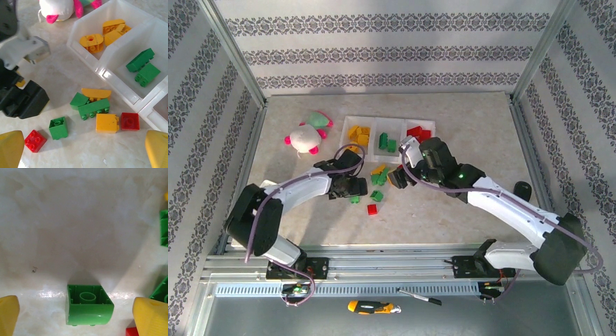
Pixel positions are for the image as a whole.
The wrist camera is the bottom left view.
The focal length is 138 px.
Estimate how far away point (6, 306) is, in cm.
7.9
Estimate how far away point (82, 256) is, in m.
0.118
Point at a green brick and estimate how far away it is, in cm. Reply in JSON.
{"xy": [88, 304], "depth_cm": 9.8}
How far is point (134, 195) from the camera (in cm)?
11.2
